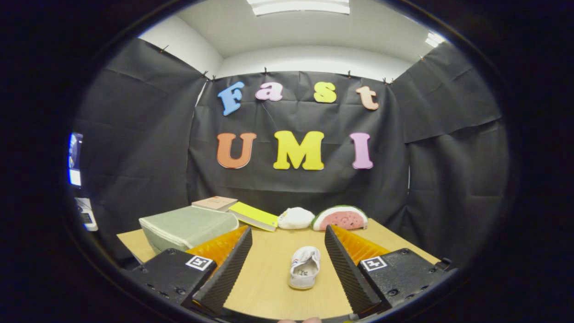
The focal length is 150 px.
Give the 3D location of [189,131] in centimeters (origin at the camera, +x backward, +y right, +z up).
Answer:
(-108.2, -86.1, 31.6)

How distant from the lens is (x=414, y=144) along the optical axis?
823mm

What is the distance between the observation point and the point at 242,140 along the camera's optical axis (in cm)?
108.7

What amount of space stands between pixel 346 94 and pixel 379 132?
467mm

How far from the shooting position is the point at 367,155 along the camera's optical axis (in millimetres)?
989

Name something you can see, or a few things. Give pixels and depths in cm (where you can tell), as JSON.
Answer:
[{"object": "watermelon-slice toy", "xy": [339, 218], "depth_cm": 64.2}, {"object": "yellow-green book", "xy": [254, 215], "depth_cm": 69.3}, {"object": "grey-green storage box", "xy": [188, 229]}, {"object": "tan book", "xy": [215, 202], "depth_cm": 72.1}, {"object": "wooden table", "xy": [268, 292]}]

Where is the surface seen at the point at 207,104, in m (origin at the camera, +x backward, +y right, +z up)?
(-1.142, -0.745, 0.617)

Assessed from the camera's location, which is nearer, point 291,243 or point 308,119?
point 291,243

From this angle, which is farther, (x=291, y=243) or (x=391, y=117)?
(x=391, y=117)

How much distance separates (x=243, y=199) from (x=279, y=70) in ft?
4.571

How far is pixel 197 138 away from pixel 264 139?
596 mm

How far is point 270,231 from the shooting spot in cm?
62.0

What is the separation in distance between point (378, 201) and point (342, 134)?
2.135 feet

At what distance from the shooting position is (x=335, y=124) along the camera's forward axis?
41.43 inches

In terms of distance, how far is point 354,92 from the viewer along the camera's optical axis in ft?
3.534

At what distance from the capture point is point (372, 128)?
1003 millimetres

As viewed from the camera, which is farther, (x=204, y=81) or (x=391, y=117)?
(x=204, y=81)

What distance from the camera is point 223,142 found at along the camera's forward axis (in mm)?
1092
